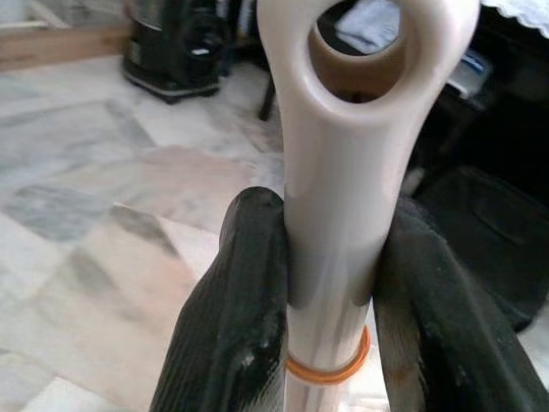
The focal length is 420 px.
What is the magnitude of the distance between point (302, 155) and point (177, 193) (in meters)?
1.117

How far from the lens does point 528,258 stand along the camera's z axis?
955 millimetres

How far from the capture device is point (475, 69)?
3.506 feet

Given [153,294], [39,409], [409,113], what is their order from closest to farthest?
[409,113] < [39,409] < [153,294]

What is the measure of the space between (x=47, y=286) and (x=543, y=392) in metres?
0.974

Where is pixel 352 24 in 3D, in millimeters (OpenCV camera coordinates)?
(213, -492, 1102)

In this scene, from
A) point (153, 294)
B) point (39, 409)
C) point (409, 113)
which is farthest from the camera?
point (153, 294)

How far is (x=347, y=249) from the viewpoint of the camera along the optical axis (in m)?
0.077

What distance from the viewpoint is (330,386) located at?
0.114 metres

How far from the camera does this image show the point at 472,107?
3.376ft

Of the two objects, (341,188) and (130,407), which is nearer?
(341,188)

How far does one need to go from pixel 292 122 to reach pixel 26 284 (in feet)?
3.198

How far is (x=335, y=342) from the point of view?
0.329 feet

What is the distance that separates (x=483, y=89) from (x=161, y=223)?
2.956 ft

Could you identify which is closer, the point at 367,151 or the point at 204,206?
the point at 367,151

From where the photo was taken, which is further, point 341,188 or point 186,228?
point 186,228

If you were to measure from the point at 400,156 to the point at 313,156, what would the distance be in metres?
0.015

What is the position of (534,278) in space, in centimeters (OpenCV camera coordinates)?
(58.6, 16.3, 91.2)

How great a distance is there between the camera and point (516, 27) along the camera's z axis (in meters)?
0.986

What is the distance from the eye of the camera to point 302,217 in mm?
75

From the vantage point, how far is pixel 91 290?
0.900m

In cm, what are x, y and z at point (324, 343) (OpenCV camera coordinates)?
(1.2, 3.3, 10.0)
